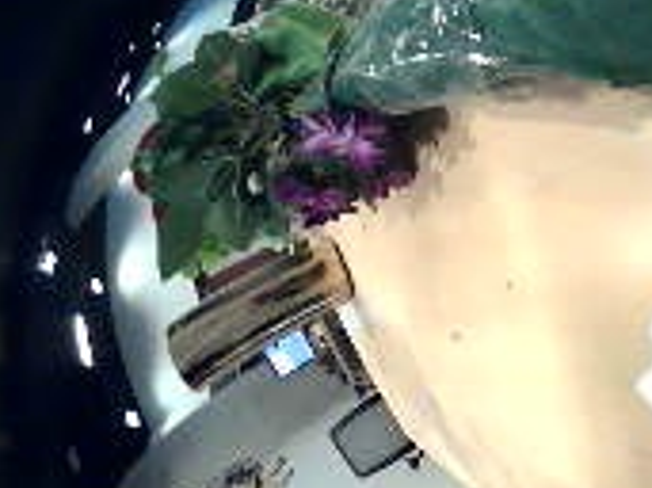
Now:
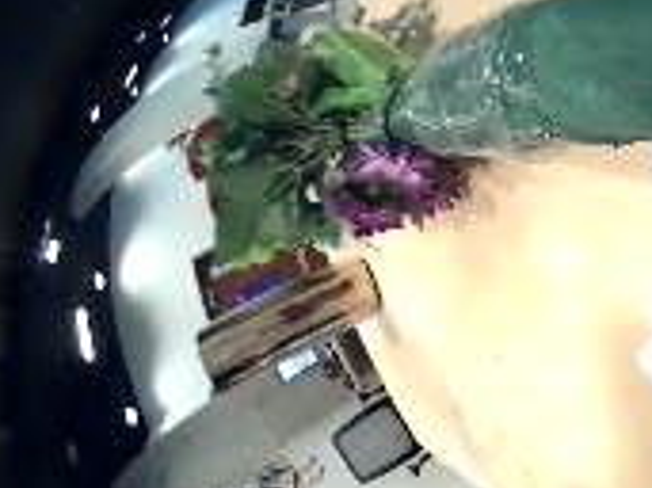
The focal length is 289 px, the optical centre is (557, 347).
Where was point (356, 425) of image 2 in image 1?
[353, 419]
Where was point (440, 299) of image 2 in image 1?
[403, 278]
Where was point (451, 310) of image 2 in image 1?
[415, 289]
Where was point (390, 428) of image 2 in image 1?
[386, 423]
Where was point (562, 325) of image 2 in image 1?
[527, 295]
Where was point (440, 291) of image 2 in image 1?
[403, 269]
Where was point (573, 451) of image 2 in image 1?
[554, 452]
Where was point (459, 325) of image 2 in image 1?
[423, 307]
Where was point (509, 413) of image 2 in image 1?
[482, 407]
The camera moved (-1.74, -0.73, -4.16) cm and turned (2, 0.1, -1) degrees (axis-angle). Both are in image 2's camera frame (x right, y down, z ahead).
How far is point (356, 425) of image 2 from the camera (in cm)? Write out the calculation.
Same point in image 1: (353, 419)
Lens distortion: too large to triangulate
Depth by eye ≈ 160.6 cm
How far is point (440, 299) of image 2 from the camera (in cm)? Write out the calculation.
Same point in image 1: (403, 278)
Lens distortion: too large to triangulate
Depth by eye ≈ 27.9 cm
